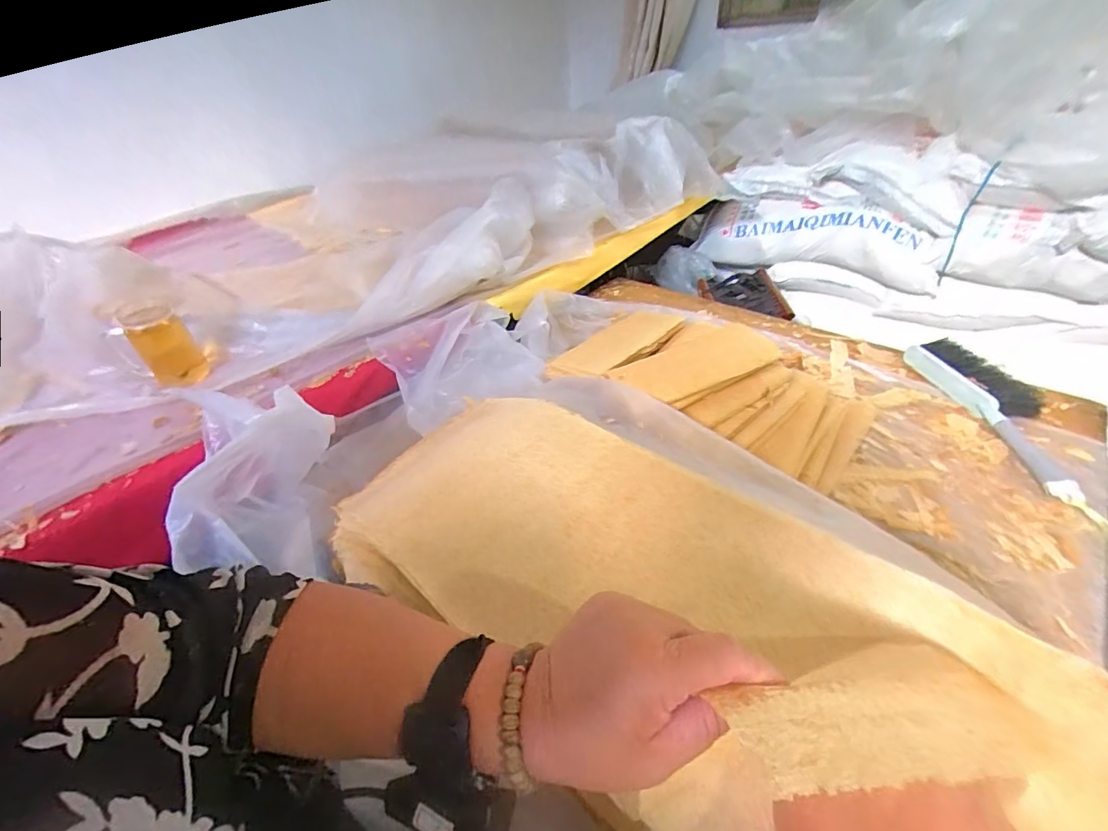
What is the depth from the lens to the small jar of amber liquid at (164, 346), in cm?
77.7
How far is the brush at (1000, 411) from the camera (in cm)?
76.7
